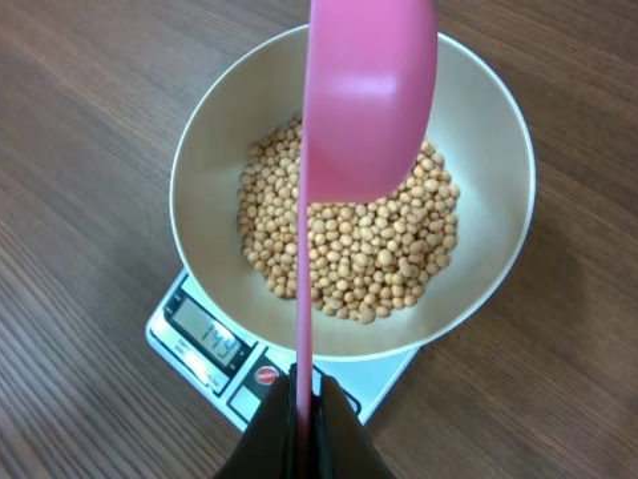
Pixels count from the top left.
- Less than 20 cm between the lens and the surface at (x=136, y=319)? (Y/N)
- N.
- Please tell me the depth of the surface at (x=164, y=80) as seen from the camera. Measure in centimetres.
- The camera is 35.6 cm from the surface at (x=164, y=80).
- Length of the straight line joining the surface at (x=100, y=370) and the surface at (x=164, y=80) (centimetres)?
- My estimate is 23.5 cm.
